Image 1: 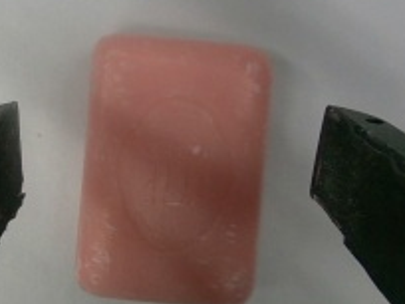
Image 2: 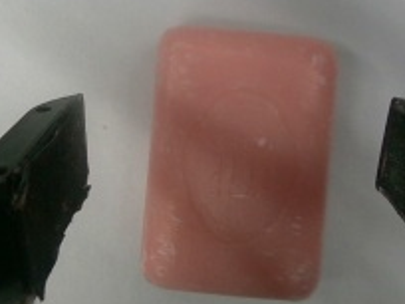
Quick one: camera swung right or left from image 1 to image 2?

Left

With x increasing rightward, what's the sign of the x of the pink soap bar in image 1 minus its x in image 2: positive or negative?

Negative

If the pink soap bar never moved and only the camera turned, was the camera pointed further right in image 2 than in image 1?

No

